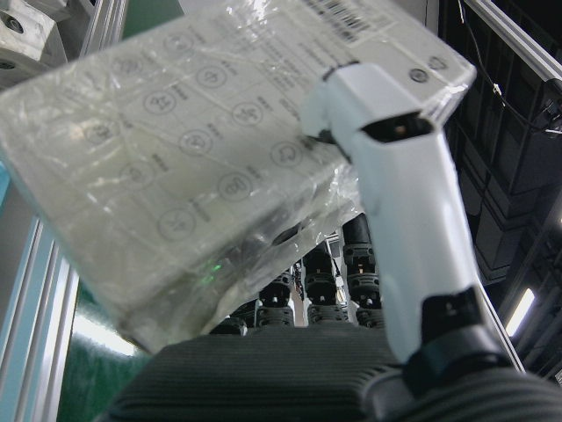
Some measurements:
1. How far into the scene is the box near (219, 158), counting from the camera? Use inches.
That's 4.5 in.
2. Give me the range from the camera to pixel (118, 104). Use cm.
It's about 12.5 cm away.
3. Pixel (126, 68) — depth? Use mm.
Its depth is about 133 mm.
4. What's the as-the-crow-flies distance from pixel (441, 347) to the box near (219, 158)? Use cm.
Just about 7.4 cm.
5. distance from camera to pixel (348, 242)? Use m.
It's 0.201 m away.
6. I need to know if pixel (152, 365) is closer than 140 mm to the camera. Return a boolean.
True
